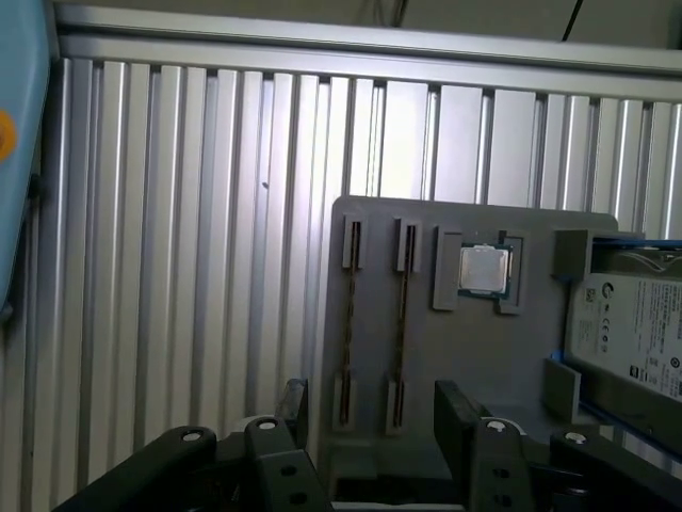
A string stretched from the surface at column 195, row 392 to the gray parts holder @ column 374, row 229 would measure 173 mm.
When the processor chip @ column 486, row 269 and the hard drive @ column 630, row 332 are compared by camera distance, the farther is the processor chip.
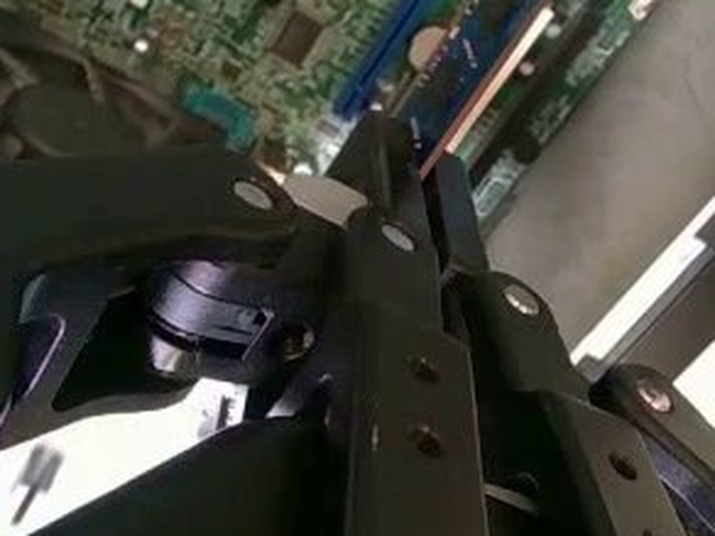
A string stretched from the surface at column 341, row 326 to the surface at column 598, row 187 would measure 270 mm.
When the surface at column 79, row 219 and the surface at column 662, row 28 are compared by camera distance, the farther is the surface at column 662, row 28.
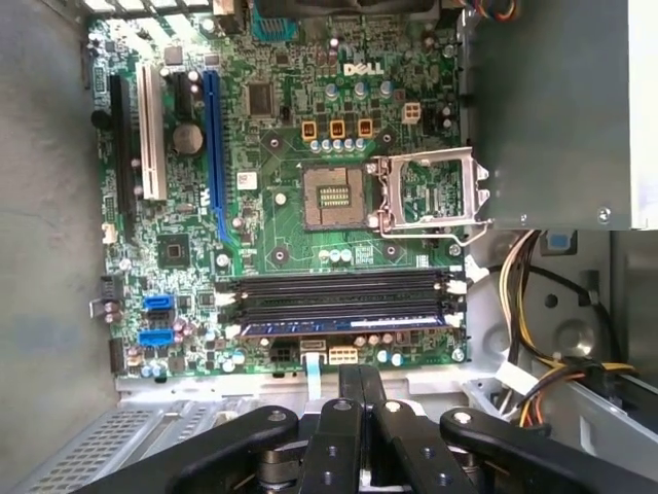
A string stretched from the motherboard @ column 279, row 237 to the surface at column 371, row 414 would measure 173 mm.
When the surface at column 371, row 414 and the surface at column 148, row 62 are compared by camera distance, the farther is the surface at column 148, row 62.
